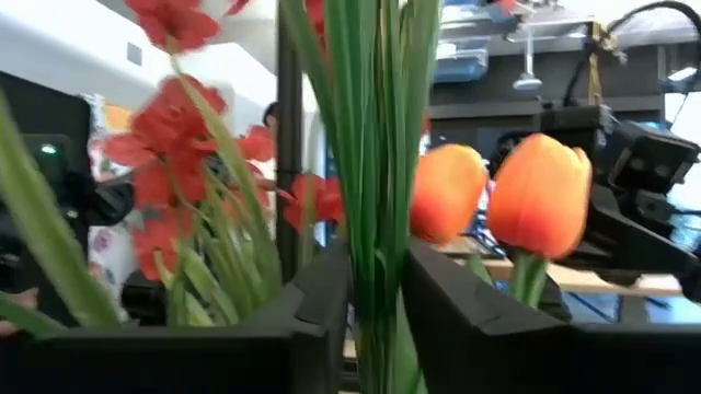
Question: how far away is point (597,267) from the camera in this shot
Answer in centimeters.
Answer: 21.8 cm

Question: Depth estimate for point (401,107), please. Answer in centimeters.
Answer: 9.3 cm

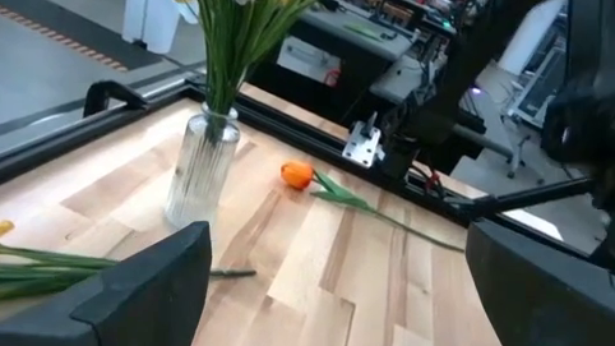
Question: how far away is point (465,35) from the camera in this shot
Answer in centimeters.
Answer: 53.5 cm

Question: Depth estimate for point (402,272), please. Answer in centimeters.
Answer: 50.7 cm

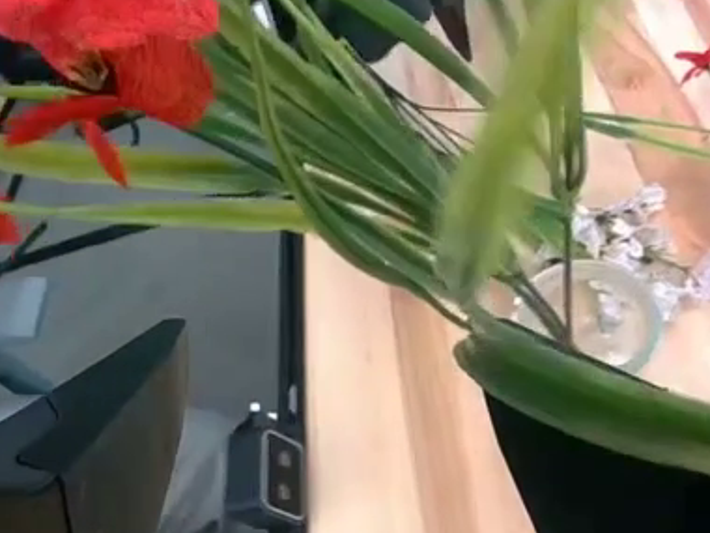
Question: how far away is point (344,505) from the camera in this shot
Answer in centimeters.
Answer: 35.1 cm

Question: Depth estimate for point (690,72), please. Answer in centimeters.
Answer: 41.4 cm

